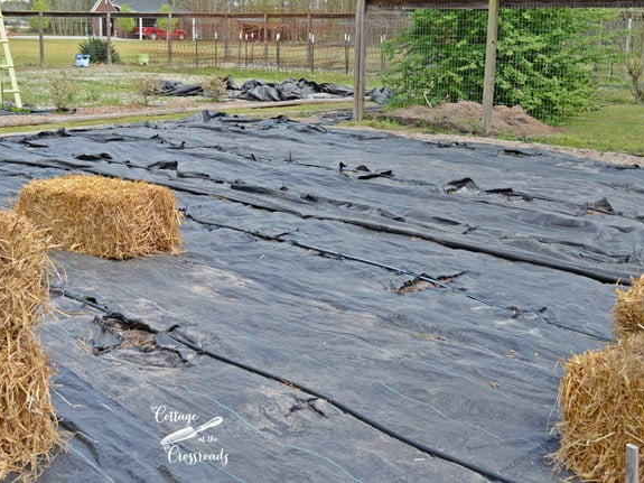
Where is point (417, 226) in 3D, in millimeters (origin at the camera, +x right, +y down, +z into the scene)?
(744, -114, 6539)

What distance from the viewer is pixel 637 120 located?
48.7 feet

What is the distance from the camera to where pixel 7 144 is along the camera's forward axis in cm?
1001

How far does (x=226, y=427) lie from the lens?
3325 millimetres

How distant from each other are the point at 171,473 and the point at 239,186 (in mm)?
5043

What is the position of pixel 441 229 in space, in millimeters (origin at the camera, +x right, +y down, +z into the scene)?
(937, -96, 6543)

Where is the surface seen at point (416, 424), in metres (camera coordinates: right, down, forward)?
(0.38, 0.74, 3.40)

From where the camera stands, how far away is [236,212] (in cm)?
698

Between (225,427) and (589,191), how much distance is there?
5.76 meters

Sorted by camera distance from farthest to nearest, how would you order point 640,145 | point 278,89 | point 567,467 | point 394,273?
point 278,89 > point 640,145 > point 394,273 > point 567,467

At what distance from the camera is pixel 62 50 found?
121ft

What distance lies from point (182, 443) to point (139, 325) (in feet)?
4.44

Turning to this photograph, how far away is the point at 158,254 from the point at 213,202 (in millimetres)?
1668

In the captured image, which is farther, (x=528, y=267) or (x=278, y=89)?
(x=278, y=89)

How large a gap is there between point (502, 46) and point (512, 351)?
1067 cm

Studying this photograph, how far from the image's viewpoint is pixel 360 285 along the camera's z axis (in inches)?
206

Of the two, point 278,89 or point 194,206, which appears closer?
point 194,206

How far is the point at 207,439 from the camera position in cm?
321

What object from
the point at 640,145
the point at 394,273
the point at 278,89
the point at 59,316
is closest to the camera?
the point at 59,316

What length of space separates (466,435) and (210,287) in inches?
89.3

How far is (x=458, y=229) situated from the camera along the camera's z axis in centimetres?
661

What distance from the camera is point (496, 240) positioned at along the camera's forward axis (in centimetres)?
623

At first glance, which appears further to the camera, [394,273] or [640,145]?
[640,145]
